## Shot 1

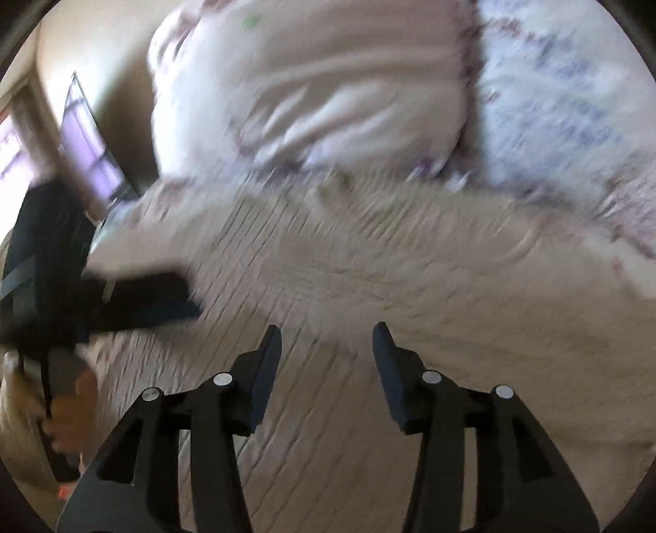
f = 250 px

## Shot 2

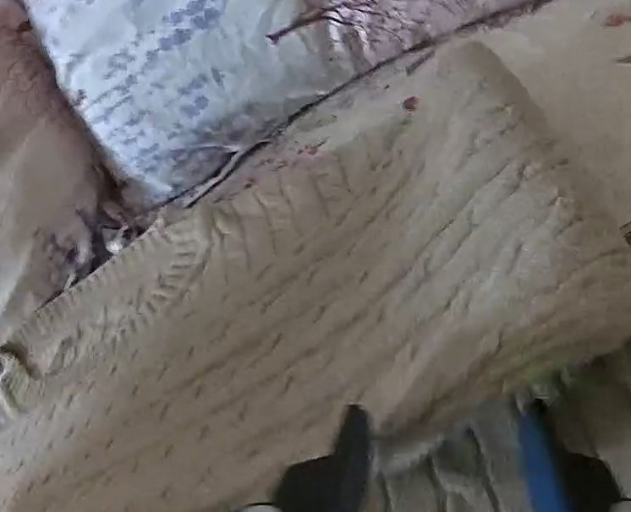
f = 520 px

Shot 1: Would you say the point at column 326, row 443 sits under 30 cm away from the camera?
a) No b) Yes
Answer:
b) Yes
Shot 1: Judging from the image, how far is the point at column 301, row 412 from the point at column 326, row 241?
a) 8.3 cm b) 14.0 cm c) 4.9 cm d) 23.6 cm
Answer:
b) 14.0 cm
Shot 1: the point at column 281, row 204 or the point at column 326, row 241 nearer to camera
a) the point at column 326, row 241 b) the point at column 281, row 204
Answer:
a) the point at column 326, row 241
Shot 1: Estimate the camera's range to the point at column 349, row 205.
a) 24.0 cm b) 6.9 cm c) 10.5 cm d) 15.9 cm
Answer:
a) 24.0 cm
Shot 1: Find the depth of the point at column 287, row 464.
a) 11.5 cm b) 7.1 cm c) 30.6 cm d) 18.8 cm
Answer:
a) 11.5 cm
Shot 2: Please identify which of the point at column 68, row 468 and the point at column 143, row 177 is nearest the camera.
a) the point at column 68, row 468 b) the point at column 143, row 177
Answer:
a) the point at column 68, row 468
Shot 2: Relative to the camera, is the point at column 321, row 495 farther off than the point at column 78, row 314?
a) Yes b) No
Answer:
b) No
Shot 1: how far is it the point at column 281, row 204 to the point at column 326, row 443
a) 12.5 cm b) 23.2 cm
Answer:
b) 23.2 cm
